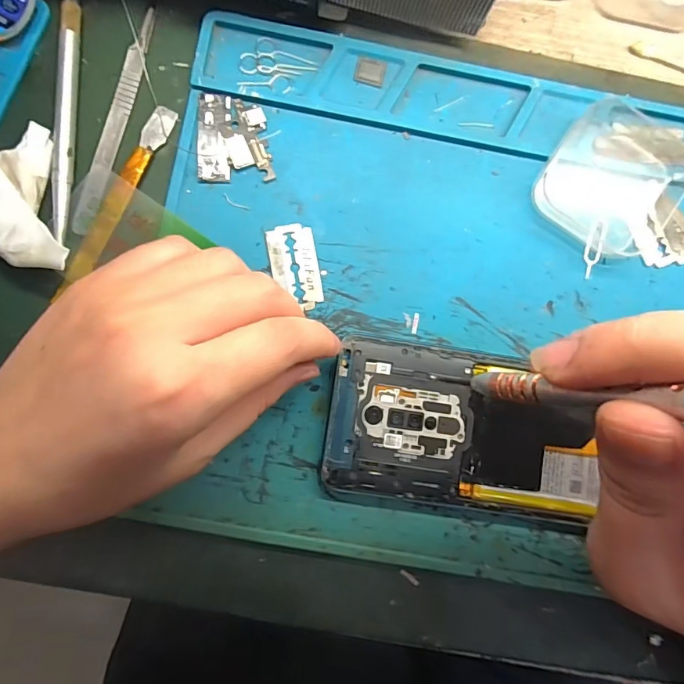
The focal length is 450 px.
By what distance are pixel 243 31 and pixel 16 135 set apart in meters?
0.121

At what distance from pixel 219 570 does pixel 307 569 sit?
0.041 m

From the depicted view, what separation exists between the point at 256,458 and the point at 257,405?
1.64 inches

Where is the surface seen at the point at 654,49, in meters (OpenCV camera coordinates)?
(0.168, -0.158, 0.243)

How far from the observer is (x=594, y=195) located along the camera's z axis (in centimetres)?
23.0

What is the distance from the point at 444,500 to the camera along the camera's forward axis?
210mm

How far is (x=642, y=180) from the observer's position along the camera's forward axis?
0.232 m

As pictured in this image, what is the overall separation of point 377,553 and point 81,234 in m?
0.205

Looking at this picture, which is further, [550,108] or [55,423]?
[550,108]

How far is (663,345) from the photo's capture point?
0.344 feet

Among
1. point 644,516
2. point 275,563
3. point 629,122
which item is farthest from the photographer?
point 629,122

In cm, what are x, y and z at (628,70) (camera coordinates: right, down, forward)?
(15.3, -14.6, 24.1)

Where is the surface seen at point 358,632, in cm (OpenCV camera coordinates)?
(0.7, 13.4, 21.2)

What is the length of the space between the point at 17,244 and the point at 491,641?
28.3 centimetres

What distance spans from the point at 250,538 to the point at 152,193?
0.554 feet

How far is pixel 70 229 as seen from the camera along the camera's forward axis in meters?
0.206

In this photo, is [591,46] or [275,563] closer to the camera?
[275,563]

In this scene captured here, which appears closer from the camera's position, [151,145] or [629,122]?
[151,145]

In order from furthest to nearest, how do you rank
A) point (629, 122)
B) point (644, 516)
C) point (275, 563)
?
point (629, 122) > point (275, 563) > point (644, 516)

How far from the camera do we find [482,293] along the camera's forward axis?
0.739 feet

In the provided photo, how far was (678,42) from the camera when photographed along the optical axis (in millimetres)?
247

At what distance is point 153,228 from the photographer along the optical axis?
0.210 metres

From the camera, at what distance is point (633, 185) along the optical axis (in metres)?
0.231
